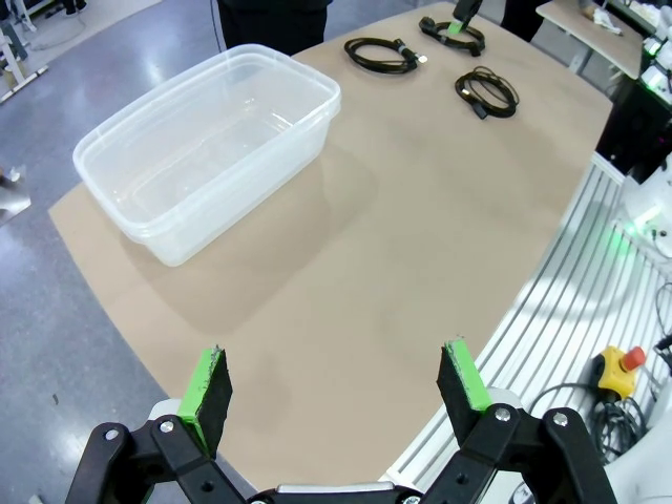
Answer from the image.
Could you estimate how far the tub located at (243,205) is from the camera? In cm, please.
47.3 cm
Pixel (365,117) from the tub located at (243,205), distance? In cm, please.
28.6 cm
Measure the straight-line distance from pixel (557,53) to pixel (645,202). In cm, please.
297.9 cm
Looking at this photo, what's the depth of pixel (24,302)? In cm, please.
126.4 cm
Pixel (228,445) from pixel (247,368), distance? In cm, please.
9.0 cm
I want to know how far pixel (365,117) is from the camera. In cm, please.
62.2 cm
